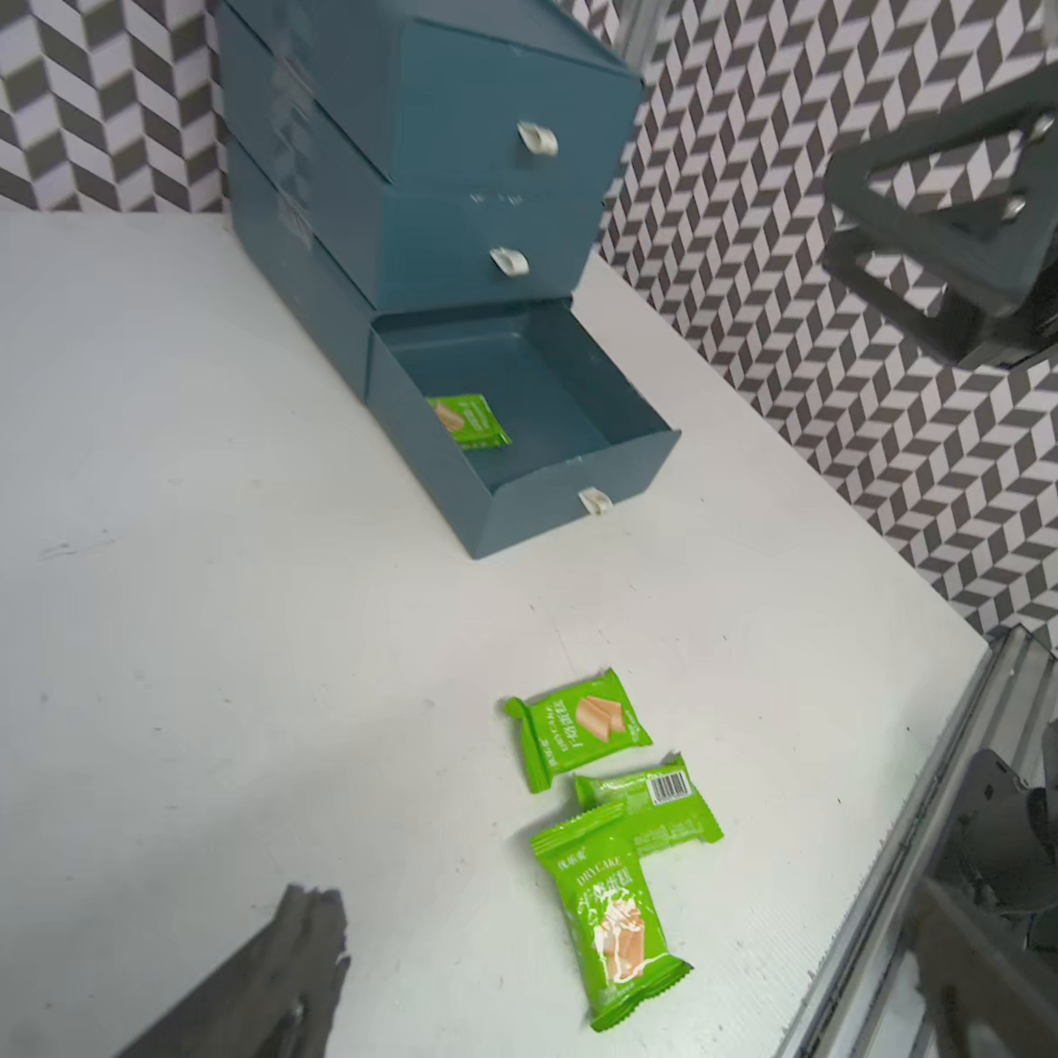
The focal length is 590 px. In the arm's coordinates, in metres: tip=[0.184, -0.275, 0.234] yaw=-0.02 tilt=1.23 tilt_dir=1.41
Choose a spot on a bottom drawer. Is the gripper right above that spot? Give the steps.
Bottom drawer: pixel (489, 504)
Spot straight below the gripper: (392, 1048)
Gap right in the image ~ -0.001 m
Gap up in the image ~ 0.259 m
Image right, in the arm's axes = (cos(yaw), sin(yaw)) = (cos(-0.02), sin(-0.02)) = (1.000, -0.020)
Image up, in the arm's axes = (-sin(yaw), cos(yaw)) = (0.020, 1.000)
Move = gap right * image right + gap up * image up = -0.001 * (1.000, -0.020) + 0.259 * (0.020, 1.000) = (0.004, 0.259) m
New position = tip + move = (0.184, -0.275) + (0.004, 0.259) = (0.188, -0.016) m
Distance to move = sqrt(0.004**2 + 0.259**2) = 0.259 m
Lined up (within 0.02 m)? 0.259 >= 0.02, so no
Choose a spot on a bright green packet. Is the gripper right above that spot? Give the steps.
Bright green packet: pixel (584, 850)
Spot straight below the gripper: (392, 1048)
Gap right in the image ~ 0.078 m
Gap up in the image ~ 0.079 m
Image right, in the arm's axes = (cos(yaw), sin(yaw)) = (cos(-0.02), sin(-0.02)) = (1.000, -0.020)
Image up, in the arm's axes = (-sin(yaw), cos(yaw)) = (0.020, 1.000)
Move = gap right * image right + gap up * image up = 0.078 * (1.000, -0.020) + 0.079 * (0.020, 1.000) = (0.080, 0.077) m
New position = tip + move = (0.184, -0.275) + (0.080, 0.077) = (0.264, -0.198) m
Distance to move = sqrt(0.080**2 + 0.077**2) = 0.111 m
Lined up (within 0.02 m)? 0.111 >= 0.02, so no
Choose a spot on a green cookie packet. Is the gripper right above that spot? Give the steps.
Green cookie packet: pixel (672, 817)
Spot straight below the gripper: (392, 1048)
Gap right in the image ~ 0.136 m
Gap up in the image ~ 0.105 m
Image right, in the arm's axes = (cos(yaw), sin(yaw)) = (cos(-0.02), sin(-0.02)) = (1.000, -0.020)
Image up, in the arm's axes = (-sin(yaw), cos(yaw)) = (0.020, 1.000)
Move = gap right * image right + gap up * image up = 0.136 * (1.000, -0.020) + 0.105 * (0.020, 1.000) = (0.138, 0.102) m
New position = tip + move = (0.184, -0.275) + (0.138, 0.102) = (0.322, -0.173) m
Distance to move = sqrt(0.138**2 + 0.102**2) = 0.172 m
Lined up (within 0.02 m)? 0.172 >= 0.02, so no
